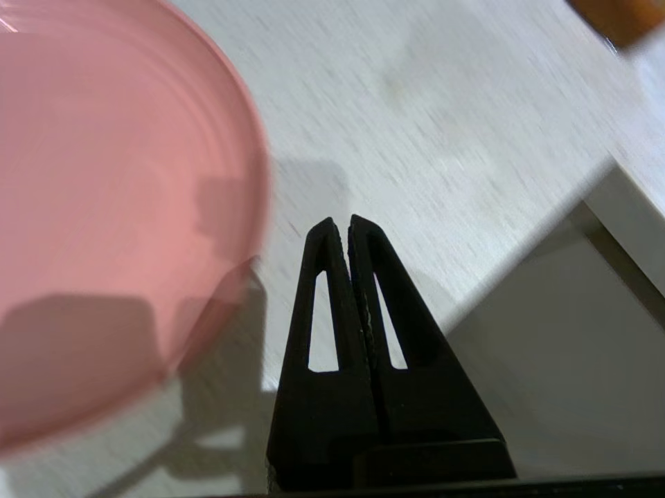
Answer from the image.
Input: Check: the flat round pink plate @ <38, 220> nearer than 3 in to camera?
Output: no
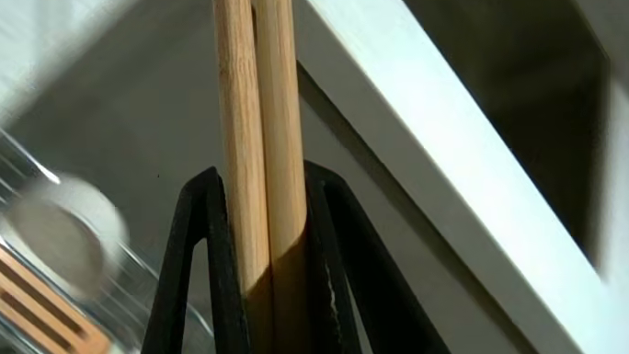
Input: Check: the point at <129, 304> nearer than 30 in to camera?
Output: yes
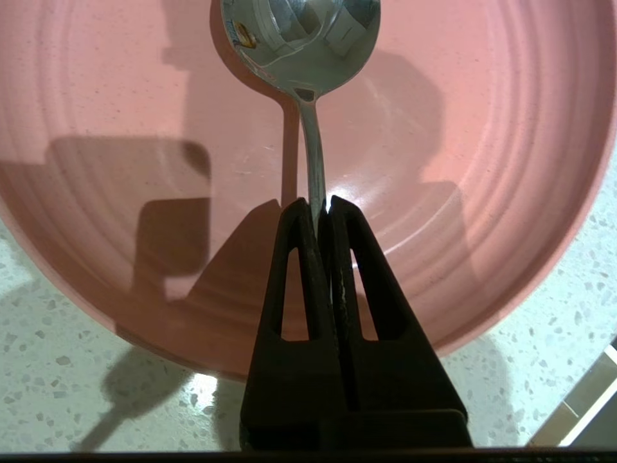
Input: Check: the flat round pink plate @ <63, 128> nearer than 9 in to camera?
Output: yes
